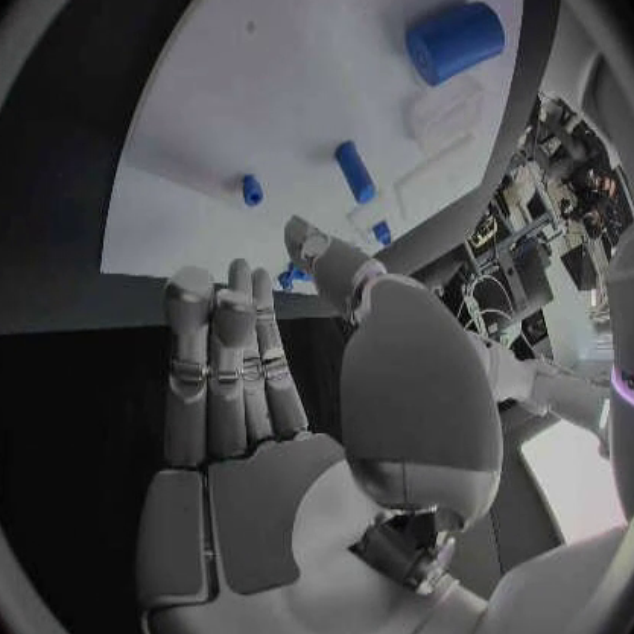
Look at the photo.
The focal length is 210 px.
how far away is the surface at <459, 163> from the camera in this shot
Give it in mm. Answer: Approximately 200 mm.
Quick one: depth of the surface at <168, 131> (mm)? Answer: 73 mm.
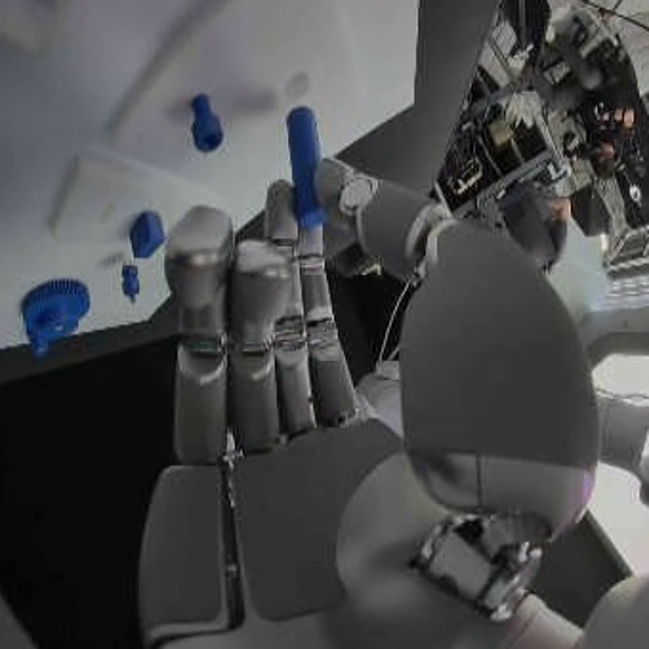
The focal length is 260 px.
how far away is the surface at <378, 84> from the camera in this shot
Give it in mm. Answer: Approximately 145 mm.
Quick one: depth of the surface at <228, 147> (mm)? Answer: 135 mm.
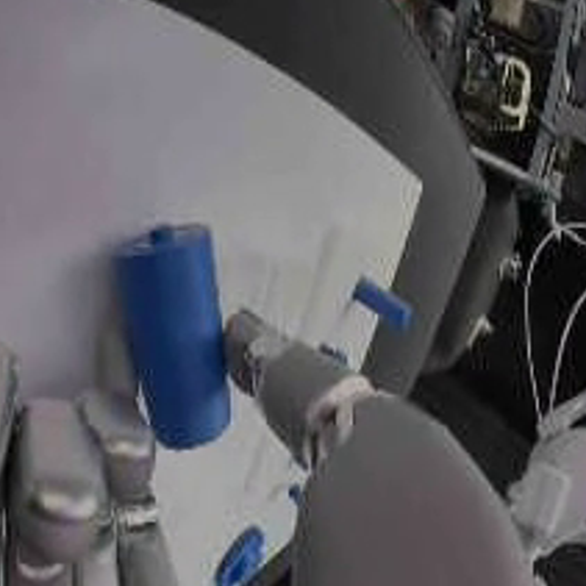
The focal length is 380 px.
how far away is the upright blue cylinder at <176, 329> from the camera in this shot
Give it in mm. Answer: Approximately 113 mm.
Quick one: depth of the surface at <79, 148> (mm)? Answer: 98 mm.
